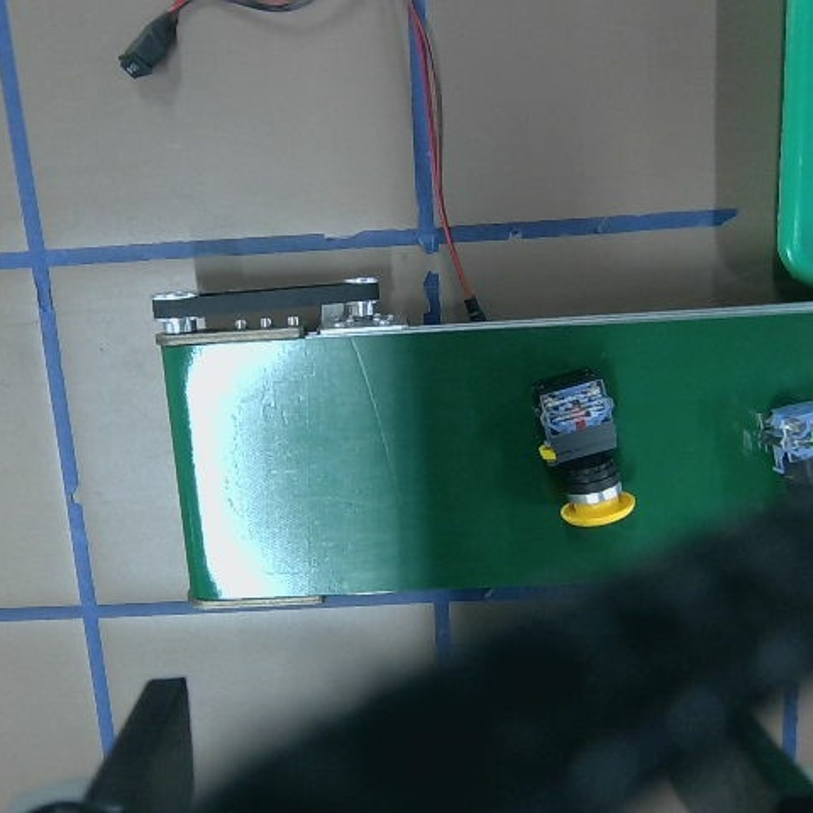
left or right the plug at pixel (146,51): Left.
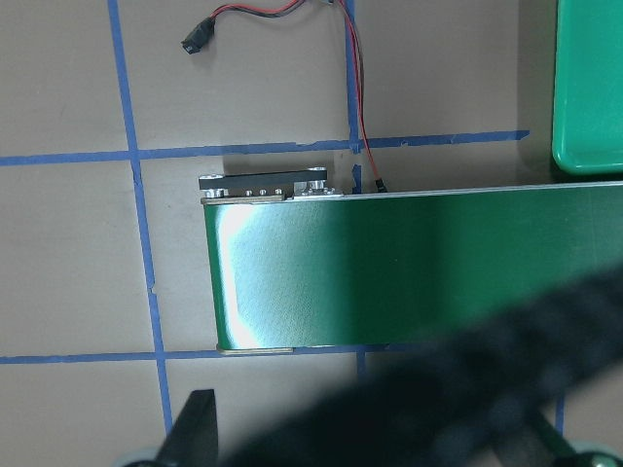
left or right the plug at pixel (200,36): Left.
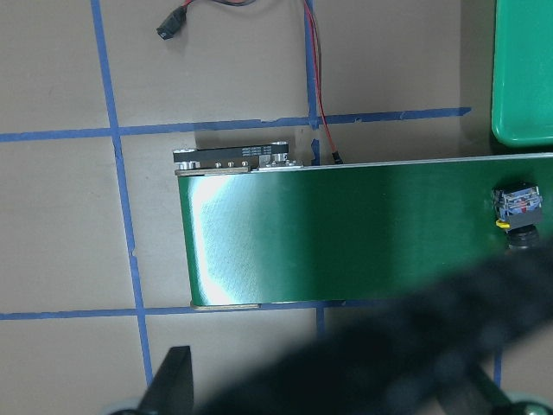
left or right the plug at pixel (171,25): Left.
